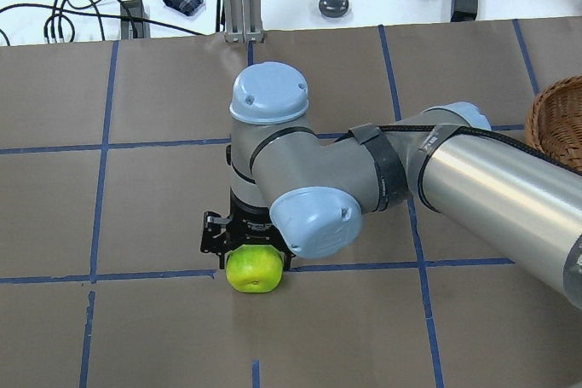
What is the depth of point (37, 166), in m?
0.986
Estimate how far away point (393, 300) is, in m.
0.854
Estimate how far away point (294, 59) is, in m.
1.044
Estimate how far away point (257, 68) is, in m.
0.587
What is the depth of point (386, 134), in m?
0.558
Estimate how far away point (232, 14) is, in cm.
101.5
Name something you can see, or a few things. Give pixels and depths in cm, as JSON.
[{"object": "blue checkered pouch", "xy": [187, 1], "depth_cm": 120.8}, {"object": "aluminium frame post", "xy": [242, 1], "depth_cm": 99.1}, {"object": "dark round puck", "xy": [333, 4], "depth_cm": 117.7}]
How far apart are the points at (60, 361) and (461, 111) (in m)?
0.604
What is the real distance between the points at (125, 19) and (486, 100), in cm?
69.8
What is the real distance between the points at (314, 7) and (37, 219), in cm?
70.2
